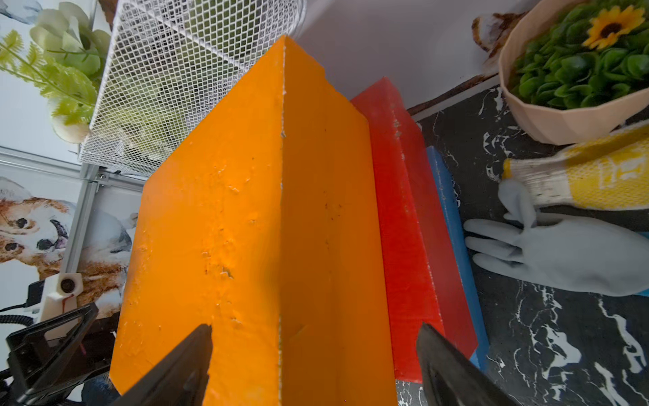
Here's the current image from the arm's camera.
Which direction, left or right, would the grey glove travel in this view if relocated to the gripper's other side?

left

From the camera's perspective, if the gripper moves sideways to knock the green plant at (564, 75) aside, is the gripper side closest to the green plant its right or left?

right

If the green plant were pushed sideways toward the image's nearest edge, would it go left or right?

right

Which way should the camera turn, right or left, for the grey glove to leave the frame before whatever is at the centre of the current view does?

left

